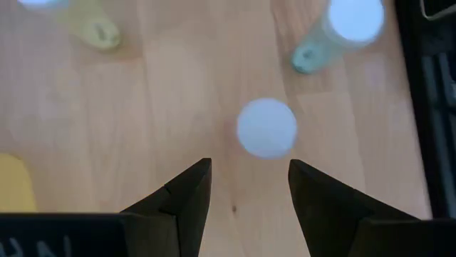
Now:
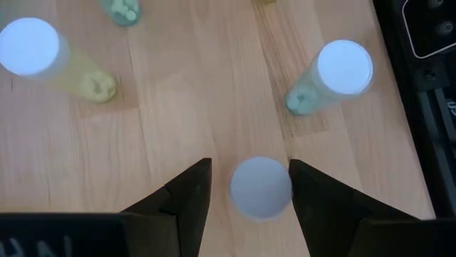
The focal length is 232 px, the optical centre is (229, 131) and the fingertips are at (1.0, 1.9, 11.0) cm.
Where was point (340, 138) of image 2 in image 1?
[343, 98]
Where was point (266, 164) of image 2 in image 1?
[272, 105]
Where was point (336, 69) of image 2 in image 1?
[347, 17]
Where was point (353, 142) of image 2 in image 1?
[354, 103]
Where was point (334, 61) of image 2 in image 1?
[346, 8]
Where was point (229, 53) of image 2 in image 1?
[236, 8]
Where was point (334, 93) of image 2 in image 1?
[344, 41]
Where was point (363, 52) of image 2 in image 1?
[375, 0]
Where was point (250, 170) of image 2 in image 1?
[259, 113]
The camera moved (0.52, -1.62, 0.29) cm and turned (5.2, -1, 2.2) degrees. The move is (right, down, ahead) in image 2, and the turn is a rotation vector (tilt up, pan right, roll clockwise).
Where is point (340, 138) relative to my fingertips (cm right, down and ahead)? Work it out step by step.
In image 1: (343, 98)
Lens distortion: small
Corrected for the turn = (343, 98) rotated by (-5.2, 1, -2.2) degrees = (346, 115)
Shift in y = 115 - 138 = -23 px
Pixels from centre = 115 - 131 = -16 px
Depth = (focal length · move down - pixels from centre · move ahead) / shift = (232 · (-1.62) - (-16) · 0.29) / (-23) = (-375.84 - (-4.64)) / (-23) = -371.2 / (-23) = 16.1 cm
Right of the camera = (x - centre x) · depth / focal length = (340 - 229) · 16.1 / 232 = 7.7 cm
Down from the camera = (y - centre y) · depth / focal length = (138 - 131) · 16.1 / 232 = 0.5 cm
Offset = (right, down, depth) - fingertips = (7.7, 0.5, 16.1) - (1.0, 1.9, 11.0) = (6.7, -1.4, 5.1) cm
Between the fingers? no
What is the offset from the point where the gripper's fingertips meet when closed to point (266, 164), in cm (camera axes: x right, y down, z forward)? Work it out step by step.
In image 1: (272, 105)
Lens distortion: small
Corrected for the turn = (272, 105) rotated by (-5.2, 1, -2.2) degrees = (275, 124)
Shift in y = 124 - 164 = -40 px
Pixels from centre = 124 - 131 = -7 px
Depth = (focal length · move down - pixels from centre · move ahead) / shift = (232 · (-1.62) - (-7) · 0.29) / (-40) = (-375.84 - (-2.03)) / (-40) = -373.81 / (-40) = 9.3 cm
Right of the camera = (x - centre x) · depth / focal length = (266 - 229) · 9.3 / 232 = 1.5 cm
Down from the camera = (y - centre y) · depth / focal length = (164 - 131) · 9.3 / 232 = 1.3 cm
Offset = (right, down, depth) - fingertips = (1.5, 1.3, 9.3) - (1.0, 1.9, 11.0) = (0.5, -0.6, -1.7) cm
Between the fingers? maybe
